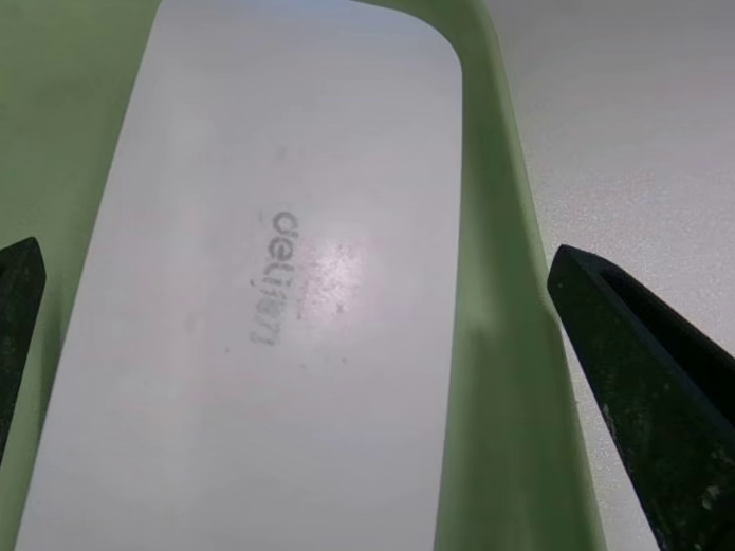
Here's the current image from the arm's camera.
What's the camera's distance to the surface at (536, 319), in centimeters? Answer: 14.6 centimeters.
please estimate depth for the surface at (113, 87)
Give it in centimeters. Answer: 14.7 centimeters.
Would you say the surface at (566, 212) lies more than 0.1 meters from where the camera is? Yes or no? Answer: Yes.
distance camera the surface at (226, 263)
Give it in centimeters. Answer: 10.7 centimeters.
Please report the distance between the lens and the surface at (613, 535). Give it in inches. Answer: 5.7 inches.
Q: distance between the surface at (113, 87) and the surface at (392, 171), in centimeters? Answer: 7.0 centimeters.
